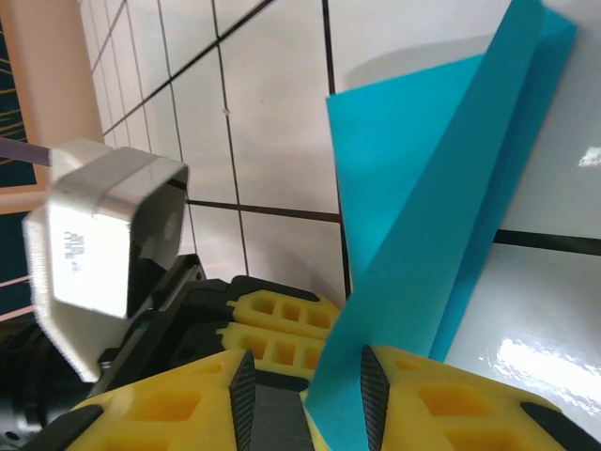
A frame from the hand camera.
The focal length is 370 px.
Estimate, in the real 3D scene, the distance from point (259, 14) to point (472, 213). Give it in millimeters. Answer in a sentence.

The 3D distance between point (259, 14) and point (472, 213) comes to 148 millimeters.

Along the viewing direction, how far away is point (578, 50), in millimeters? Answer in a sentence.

Point (578, 50) lies at roughly 81 millimeters from the camera.

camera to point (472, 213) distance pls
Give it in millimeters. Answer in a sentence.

Point (472, 213) appears at a camera distance of 88 millimeters.

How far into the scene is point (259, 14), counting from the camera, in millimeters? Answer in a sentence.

The camera sees point (259, 14) at a depth of 179 millimeters.

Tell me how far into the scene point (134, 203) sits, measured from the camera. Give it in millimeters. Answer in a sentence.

The range from the camera to point (134, 203) is 104 millimeters.

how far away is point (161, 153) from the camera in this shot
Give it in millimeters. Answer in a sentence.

Judging by eye, point (161, 153) is 361 millimeters from the camera.

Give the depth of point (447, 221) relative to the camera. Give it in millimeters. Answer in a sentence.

Relative to the camera, point (447, 221) sits at a depth of 87 millimeters.

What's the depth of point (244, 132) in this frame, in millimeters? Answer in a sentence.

The camera's distance to point (244, 132) comes out to 214 millimeters.

